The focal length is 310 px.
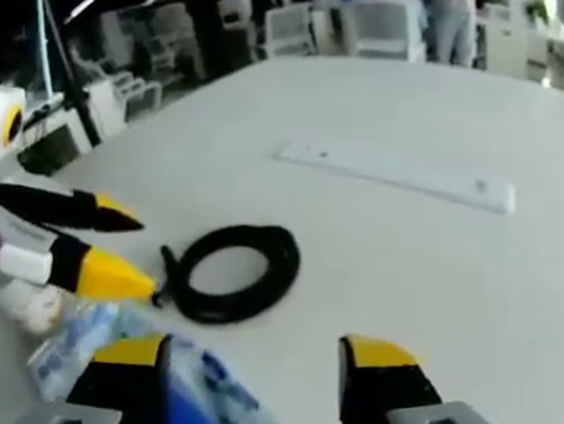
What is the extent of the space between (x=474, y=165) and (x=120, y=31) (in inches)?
196.53

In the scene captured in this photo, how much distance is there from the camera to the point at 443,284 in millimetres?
210

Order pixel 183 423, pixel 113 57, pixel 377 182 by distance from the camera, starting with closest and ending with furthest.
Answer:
pixel 183 423, pixel 377 182, pixel 113 57

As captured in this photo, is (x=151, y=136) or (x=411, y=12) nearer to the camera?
(x=151, y=136)

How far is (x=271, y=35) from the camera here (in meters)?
2.407

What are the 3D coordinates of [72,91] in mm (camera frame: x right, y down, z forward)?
(-510, -298, 590)

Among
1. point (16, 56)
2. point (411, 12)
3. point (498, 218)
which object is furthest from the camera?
point (16, 56)

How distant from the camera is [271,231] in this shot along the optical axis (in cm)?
27.3

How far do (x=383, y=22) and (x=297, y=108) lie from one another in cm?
164.0

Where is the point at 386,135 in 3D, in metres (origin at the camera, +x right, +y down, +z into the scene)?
(0.147, -0.105, 0.405)

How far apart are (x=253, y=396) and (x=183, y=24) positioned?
14.953 ft

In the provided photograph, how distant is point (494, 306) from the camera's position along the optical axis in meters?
0.183

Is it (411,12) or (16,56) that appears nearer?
(411,12)

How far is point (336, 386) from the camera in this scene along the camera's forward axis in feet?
0.548

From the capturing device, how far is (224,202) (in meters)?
0.339

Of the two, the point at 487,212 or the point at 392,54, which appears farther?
the point at 392,54

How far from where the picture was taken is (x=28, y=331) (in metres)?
0.214

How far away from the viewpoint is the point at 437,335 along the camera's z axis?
0.179 meters

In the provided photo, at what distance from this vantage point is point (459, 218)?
0.853 feet

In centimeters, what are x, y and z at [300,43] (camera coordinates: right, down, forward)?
(20.7, -160.6, 264.3)

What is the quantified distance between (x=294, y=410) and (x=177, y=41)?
15.120 feet

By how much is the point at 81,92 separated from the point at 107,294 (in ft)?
2.383

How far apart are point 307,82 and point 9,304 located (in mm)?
682
